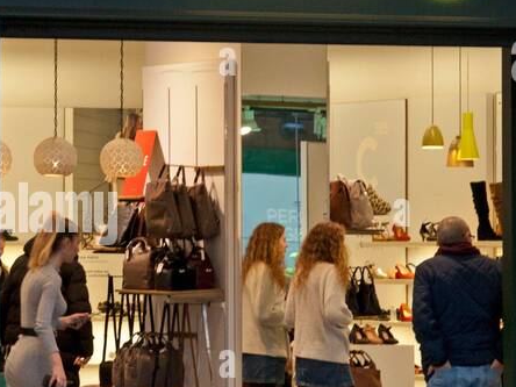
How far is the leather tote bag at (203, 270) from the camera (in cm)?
1511.7
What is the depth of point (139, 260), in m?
15.375
